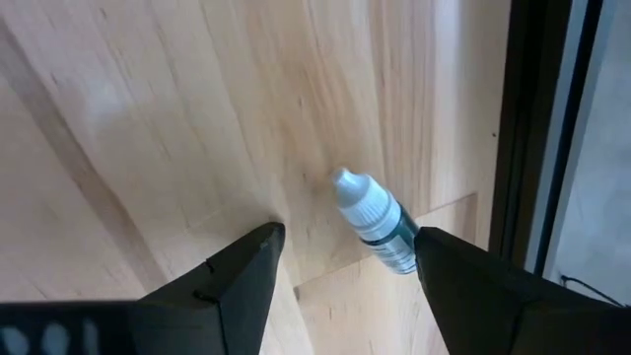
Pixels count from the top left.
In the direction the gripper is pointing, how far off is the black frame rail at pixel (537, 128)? About 12 mm
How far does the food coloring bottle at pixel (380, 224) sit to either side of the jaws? Right: 8 mm
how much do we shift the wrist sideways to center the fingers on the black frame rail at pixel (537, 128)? Right: 65 mm
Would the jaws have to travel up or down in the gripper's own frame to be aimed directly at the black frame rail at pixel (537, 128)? Up
